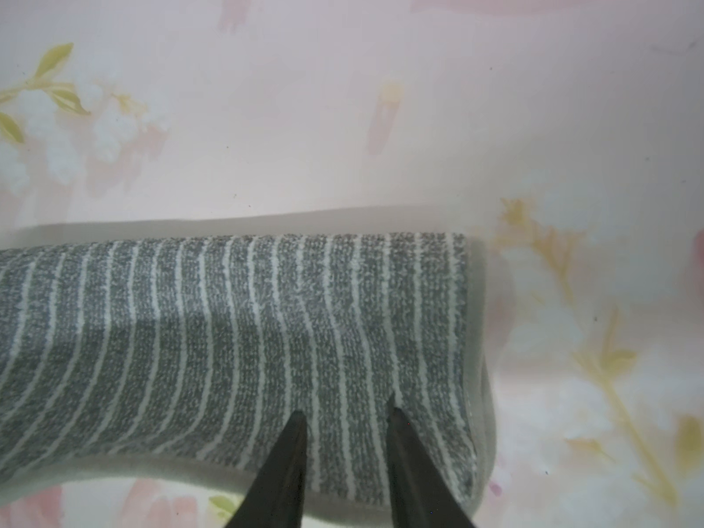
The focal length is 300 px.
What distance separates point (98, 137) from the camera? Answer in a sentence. Looking through the camera, point (98, 137) is about 6.8 inches away.
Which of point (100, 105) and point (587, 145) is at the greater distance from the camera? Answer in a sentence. When point (100, 105) and point (587, 145) are compared by camera distance, the farther is point (100, 105).
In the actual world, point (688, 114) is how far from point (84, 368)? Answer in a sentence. Between point (688, 114) and point (84, 368), the distance is 13.0 inches.
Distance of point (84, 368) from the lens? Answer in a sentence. From the lens, point (84, 368) is about 6.4 inches away.
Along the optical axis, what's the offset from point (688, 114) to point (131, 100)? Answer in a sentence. The camera's distance to point (131, 100) is greater than its distance to point (688, 114) by 1.2 inches.
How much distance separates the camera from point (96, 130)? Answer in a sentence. The depth of point (96, 130) is 6.9 inches.
